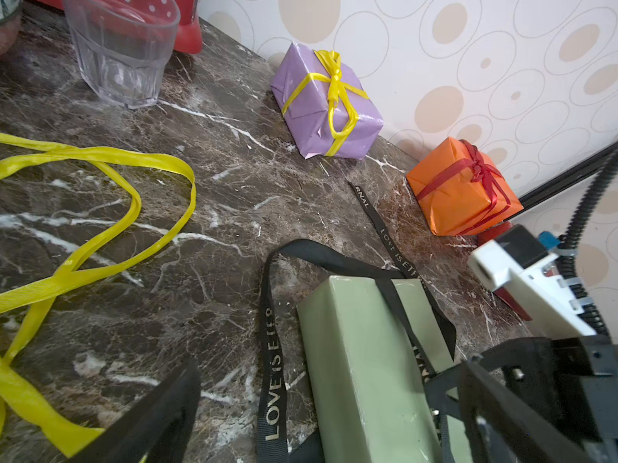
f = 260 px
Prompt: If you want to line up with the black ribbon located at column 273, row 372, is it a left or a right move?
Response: Left

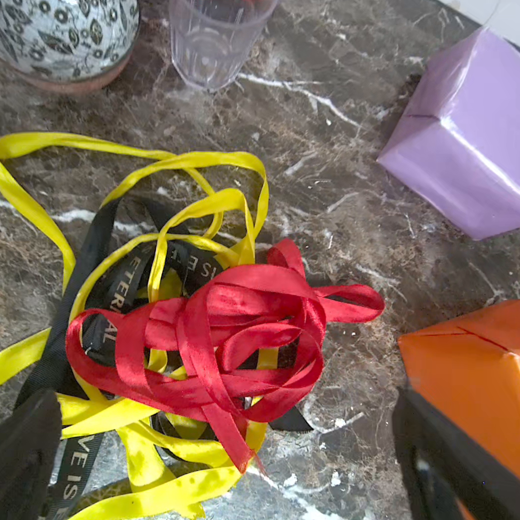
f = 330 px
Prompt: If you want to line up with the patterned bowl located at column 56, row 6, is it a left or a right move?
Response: Left

